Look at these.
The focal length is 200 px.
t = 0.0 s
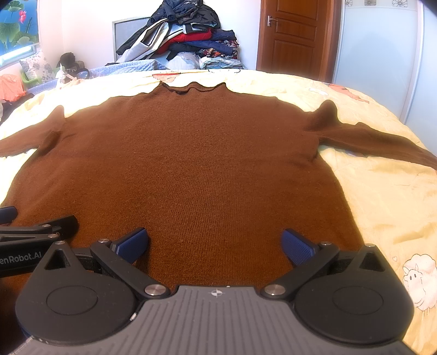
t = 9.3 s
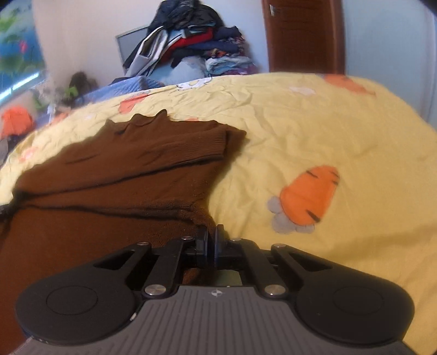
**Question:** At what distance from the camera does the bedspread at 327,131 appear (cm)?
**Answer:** approx. 24.6 centimeters

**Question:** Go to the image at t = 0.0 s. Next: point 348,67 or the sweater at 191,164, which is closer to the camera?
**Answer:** the sweater at 191,164

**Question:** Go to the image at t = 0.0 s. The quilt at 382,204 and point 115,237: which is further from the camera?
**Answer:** the quilt at 382,204

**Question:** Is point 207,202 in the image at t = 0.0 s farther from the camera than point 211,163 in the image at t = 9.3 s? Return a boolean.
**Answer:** false

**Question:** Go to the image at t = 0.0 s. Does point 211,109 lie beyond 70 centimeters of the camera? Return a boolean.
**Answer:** false

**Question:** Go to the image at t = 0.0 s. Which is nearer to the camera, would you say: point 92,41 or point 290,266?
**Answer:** point 290,266

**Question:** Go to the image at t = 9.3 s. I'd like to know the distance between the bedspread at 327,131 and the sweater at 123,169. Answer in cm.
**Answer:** approx. 28.3 centimeters

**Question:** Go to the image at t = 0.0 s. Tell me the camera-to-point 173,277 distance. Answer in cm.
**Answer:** approx. 12.2 centimeters

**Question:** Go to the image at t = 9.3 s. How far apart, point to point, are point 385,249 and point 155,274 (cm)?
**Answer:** approx. 16.4 centimeters

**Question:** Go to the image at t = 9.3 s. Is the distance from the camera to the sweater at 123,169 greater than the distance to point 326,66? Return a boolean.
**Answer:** false

